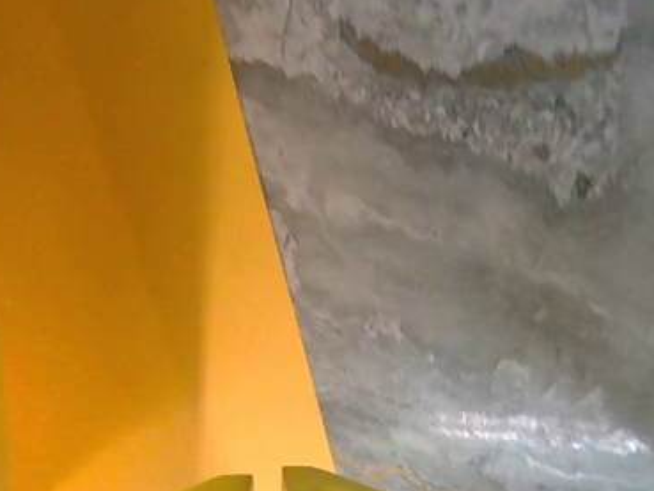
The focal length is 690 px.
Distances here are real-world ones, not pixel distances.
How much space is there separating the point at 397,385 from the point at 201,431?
5.2cm

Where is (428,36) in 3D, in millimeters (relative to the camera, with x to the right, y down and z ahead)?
(14, -30, 100)

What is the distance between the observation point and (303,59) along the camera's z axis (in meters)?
0.113

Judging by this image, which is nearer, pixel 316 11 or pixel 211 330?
pixel 316 11

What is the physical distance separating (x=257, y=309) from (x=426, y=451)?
4.0cm

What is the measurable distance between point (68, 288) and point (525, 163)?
0.360ft

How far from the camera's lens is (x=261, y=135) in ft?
0.403

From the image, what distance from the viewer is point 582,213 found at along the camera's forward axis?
0.311 feet

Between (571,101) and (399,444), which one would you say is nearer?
(571,101)

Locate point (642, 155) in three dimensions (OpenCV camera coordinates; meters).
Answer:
(0.038, -0.011, 0.088)

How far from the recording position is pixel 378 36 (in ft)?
0.341

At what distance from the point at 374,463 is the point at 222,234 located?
5.1cm

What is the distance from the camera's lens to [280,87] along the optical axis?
0.117m

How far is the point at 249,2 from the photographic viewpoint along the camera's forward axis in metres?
0.116

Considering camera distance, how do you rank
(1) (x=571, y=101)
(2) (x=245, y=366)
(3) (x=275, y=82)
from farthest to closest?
(2) (x=245, y=366) > (3) (x=275, y=82) > (1) (x=571, y=101)

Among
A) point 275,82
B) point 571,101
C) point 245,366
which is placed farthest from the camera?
point 245,366

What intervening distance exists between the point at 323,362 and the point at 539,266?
1.83 inches

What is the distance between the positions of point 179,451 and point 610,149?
11.1 centimetres

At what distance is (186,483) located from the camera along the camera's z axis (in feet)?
0.514

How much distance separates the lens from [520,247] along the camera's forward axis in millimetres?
101

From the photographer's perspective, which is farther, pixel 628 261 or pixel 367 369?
pixel 367 369

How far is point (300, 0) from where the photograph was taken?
0.361 ft

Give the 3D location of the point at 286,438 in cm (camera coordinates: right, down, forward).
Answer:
(-0.8, 3.9, 13.9)
